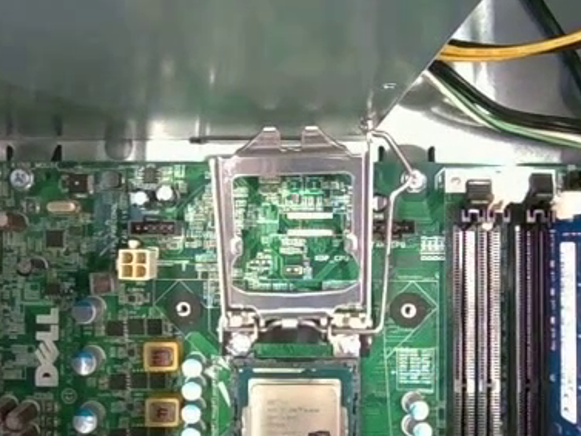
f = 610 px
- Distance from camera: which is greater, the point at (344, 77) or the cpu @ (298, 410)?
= cpu @ (298, 410)
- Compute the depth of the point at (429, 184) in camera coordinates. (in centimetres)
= 20.7
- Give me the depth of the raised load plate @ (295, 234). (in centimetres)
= 20.6
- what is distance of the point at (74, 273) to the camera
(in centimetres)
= 20.5
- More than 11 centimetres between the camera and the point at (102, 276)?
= yes
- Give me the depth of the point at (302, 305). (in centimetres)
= 19.9
